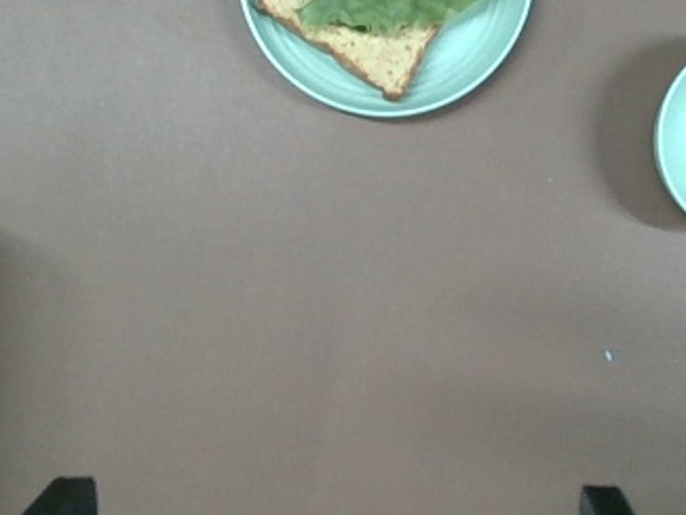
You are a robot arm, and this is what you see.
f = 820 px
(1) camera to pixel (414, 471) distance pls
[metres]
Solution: 0.590 m.
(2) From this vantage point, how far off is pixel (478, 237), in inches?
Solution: 22.6 in.
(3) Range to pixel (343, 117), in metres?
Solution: 0.571 m.
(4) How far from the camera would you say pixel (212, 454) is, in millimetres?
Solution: 597 mm.
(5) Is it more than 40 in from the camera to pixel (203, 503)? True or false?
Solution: False.
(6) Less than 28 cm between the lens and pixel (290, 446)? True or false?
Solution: False.
